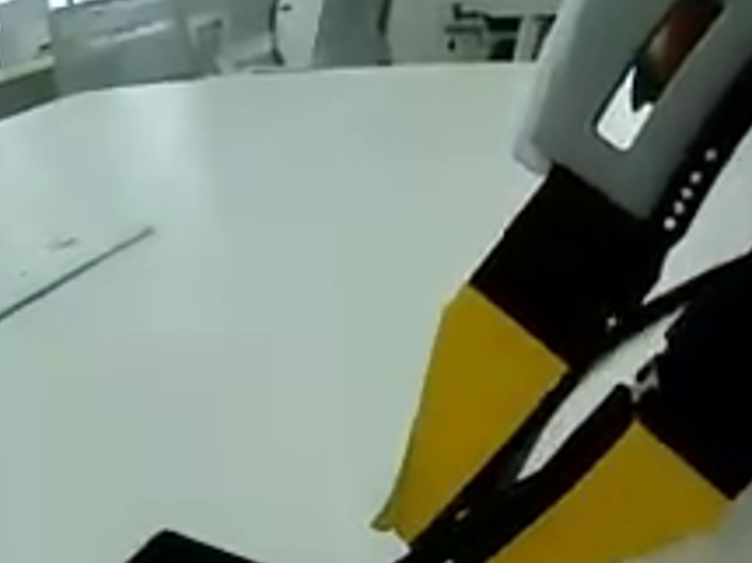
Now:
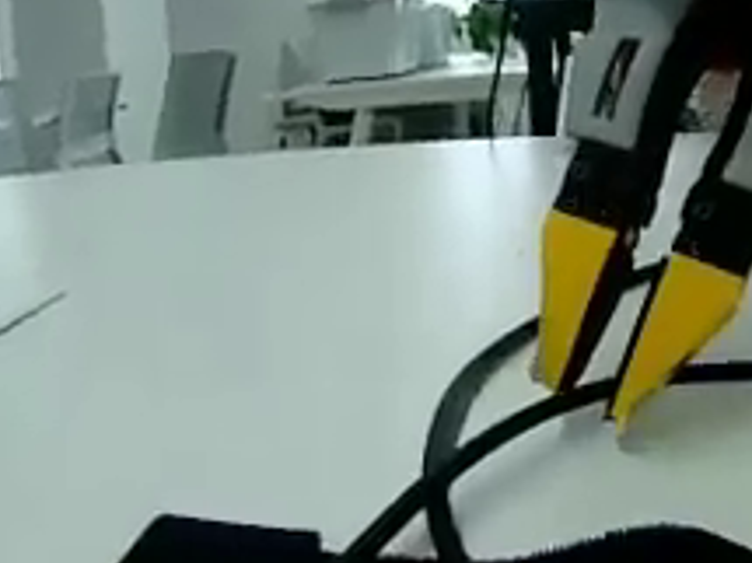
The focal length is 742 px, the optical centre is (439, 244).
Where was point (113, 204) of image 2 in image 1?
[239, 120]
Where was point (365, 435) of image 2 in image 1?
hidden
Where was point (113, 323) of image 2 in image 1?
[194, 267]
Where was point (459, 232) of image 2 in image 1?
hidden
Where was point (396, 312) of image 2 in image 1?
hidden
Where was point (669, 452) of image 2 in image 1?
out of view
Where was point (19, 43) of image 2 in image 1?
out of view
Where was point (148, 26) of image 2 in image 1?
out of view
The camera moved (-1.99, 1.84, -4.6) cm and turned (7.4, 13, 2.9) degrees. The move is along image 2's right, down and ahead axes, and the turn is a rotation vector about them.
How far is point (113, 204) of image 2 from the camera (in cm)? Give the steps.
Match in image 1: (239, 120)
Lens distortion: too large to triangulate
Estimated depth ≈ 61.3 cm
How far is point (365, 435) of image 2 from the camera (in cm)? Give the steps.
Match in image 1: hidden, so can't triangulate
Estimated depth ≈ 21.1 cm
